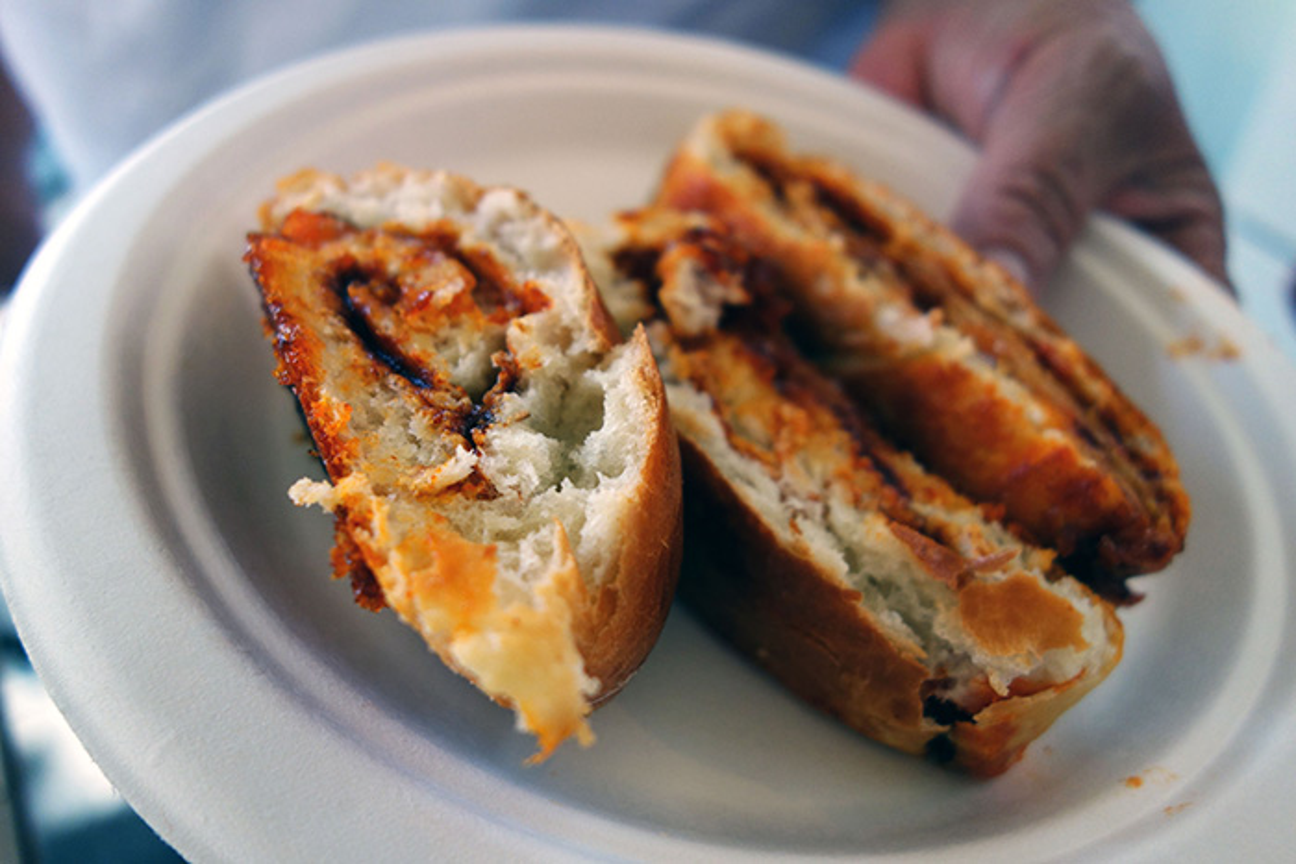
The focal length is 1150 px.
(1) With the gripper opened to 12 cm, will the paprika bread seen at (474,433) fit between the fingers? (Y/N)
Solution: Y
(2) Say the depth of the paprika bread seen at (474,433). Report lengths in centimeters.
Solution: 19 cm
